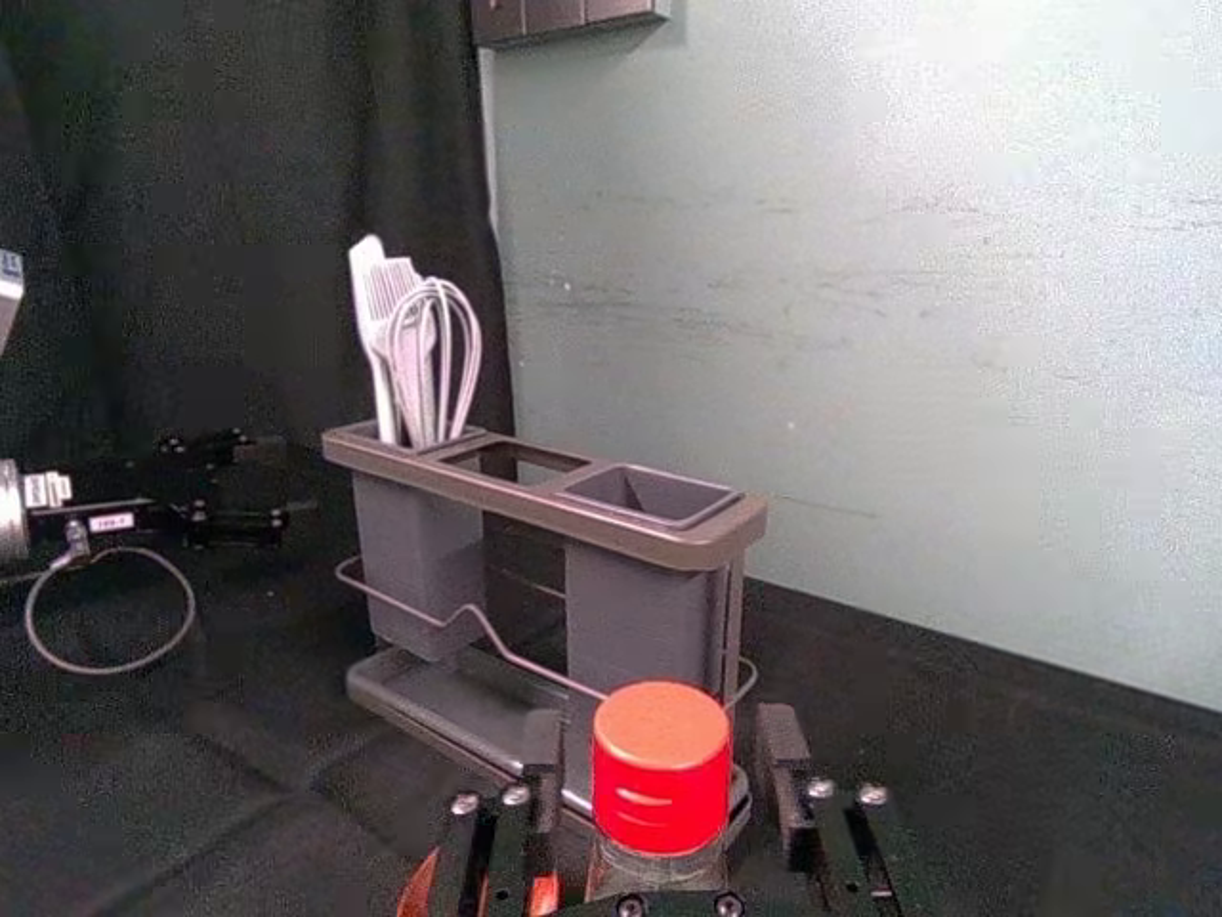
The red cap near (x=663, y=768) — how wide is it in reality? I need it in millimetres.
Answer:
I'd put it at 28 millimetres.
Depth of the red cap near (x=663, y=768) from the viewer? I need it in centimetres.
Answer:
Roughly 14.3 centimetres.
